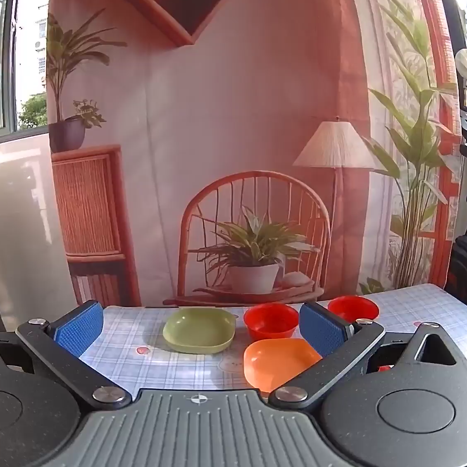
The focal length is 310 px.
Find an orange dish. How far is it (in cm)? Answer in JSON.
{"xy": [272, 361], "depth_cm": 54.2}
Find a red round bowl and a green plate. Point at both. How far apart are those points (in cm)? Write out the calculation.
Red round bowl: pixel (268, 320), depth ≈ 65.1 cm
Green plate: pixel (195, 329), depth ≈ 67.0 cm
Offset in the image plane ≈ 16.3 cm
Depth offset = 67.0 − 65.1 = 1.9 cm
Total distance = √(offset in the image plane² + depth offset²) = √(16.3² + 1.9²) = 16.4 cm
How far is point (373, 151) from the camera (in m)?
0.743
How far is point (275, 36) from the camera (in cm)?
66.4
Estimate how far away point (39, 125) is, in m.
1.273
